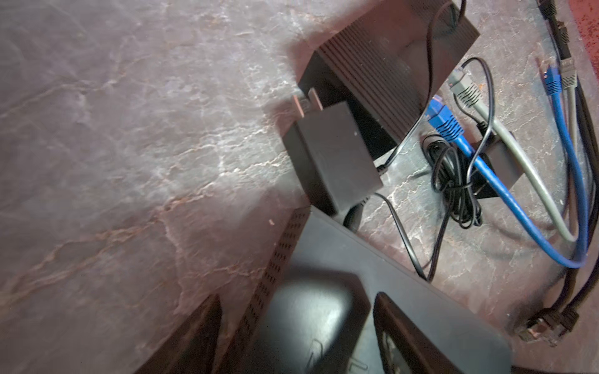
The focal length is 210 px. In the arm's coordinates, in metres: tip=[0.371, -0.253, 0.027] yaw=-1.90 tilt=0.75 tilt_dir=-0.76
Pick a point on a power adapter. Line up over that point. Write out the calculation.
Power adapter: at (338, 174)
Spot straight below the gripper: (295, 307)
Offset right in the picture ≈ 0.018 m
Offset up in the picture ≈ 0.056 m
Picture right, in the arm's axes = (cos(yaw), sin(yaw)) = (cos(-1.90), sin(-1.90)) = (-0.323, -0.946)
Picture up, in the arm's axes = (-sin(yaw), cos(yaw)) = (0.946, -0.323)
Move = offset right × picture right + offset up × picture up = 0.018 × (-0.323, -0.946) + 0.056 × (0.946, -0.323) = (0.047, -0.035) m
New position = tip + move = (0.371, -0.253) + (0.047, -0.035) = (0.418, -0.288) m
Length of the move = √(0.047² + (-0.035)²) = 0.059 m
Lined up before moving (within 0.02 m)? 0.059 ≥ 0.02, so no
